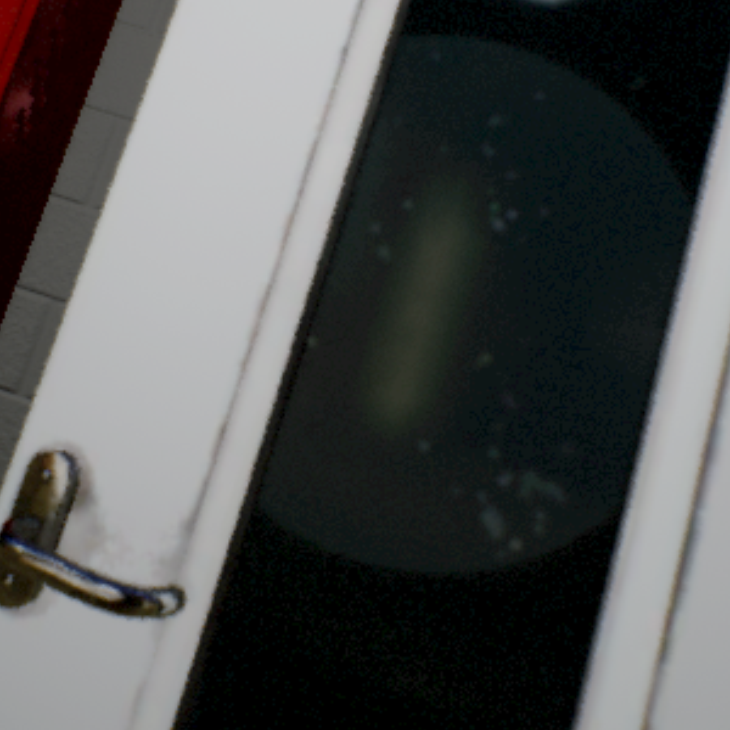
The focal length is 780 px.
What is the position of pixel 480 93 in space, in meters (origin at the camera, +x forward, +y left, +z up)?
(0.63, -0.09, 0.23)

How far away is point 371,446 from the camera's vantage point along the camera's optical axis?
617 mm

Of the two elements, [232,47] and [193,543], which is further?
[232,47]

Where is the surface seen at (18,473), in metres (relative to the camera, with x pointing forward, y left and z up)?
(0.64, 0.29, -0.09)

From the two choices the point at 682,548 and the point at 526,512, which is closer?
the point at 682,548

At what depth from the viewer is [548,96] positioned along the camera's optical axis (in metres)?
0.62

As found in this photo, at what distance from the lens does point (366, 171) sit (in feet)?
2.10

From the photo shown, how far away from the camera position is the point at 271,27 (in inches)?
25.3

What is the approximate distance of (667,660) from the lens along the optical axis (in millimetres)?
550

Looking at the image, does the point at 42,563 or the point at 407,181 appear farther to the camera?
the point at 407,181

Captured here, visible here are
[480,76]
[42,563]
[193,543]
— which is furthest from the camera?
[480,76]

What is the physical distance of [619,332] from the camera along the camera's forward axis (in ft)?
1.96

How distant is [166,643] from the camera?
0.59 m

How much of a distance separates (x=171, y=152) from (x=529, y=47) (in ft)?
1.02

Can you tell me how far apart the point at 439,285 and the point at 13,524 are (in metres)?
0.37

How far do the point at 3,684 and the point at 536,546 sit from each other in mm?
421

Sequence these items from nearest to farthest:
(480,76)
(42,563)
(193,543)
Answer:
(42,563)
(193,543)
(480,76)

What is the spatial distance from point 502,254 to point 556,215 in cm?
5

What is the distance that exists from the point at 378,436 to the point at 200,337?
0.16 metres

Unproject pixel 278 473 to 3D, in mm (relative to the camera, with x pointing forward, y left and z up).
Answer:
(627, 72, -81)

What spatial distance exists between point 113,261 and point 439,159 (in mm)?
289

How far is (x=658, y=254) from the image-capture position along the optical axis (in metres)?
0.60

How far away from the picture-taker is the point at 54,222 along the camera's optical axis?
1249 millimetres
